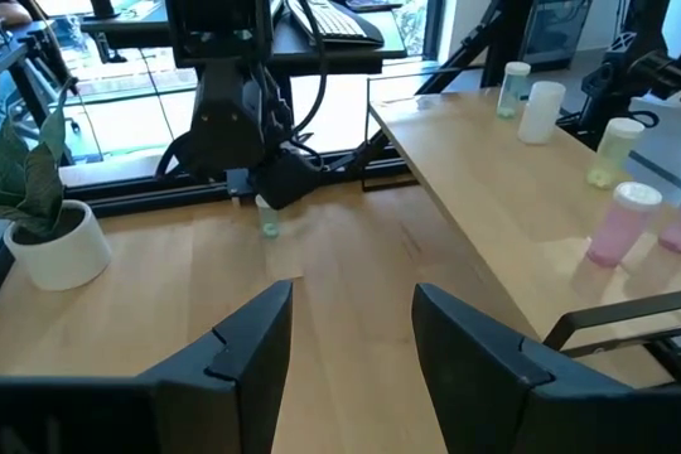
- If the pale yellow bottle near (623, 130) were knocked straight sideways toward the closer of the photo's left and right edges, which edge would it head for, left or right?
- Right.
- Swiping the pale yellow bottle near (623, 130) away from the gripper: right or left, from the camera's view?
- Right.
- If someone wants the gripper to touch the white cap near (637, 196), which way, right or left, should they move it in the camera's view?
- Right.
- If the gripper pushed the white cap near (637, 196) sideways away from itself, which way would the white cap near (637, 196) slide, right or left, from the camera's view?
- Right.
